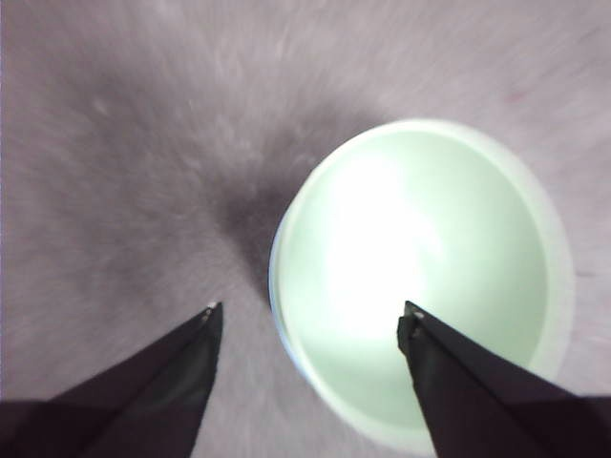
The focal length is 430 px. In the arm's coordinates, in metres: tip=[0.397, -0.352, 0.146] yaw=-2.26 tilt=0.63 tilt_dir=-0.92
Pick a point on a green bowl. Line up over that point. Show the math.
Green bowl: pixel (421, 212)
Where the gripper would land: (287, 326)
Gap right in the image ≈ 0.085 m
Gap up in the image ≈ 0.070 m
Image right, in the arm's axes = (cos(yaw), sin(yaw)) = (cos(-2.26), sin(-2.26)) = (-0.636, -0.772)
Image up, in the arm's axes = (-sin(yaw), cos(yaw)) = (0.772, -0.636)
Move = gap right * image right + gap up * image up = 0.085 * (-0.636, -0.772) + 0.070 * (0.772, -0.636) = (0.000, -0.110) m
Goal = tip + move = (0.397, -0.352) + (0.000, -0.110) = (0.397, -0.462) m
Length of the move = sqrt(0.000^2 + (-0.110)^2) = 0.110 m
Lined up before moving (within 0.02 m)? 0.110 >= 0.02, so no
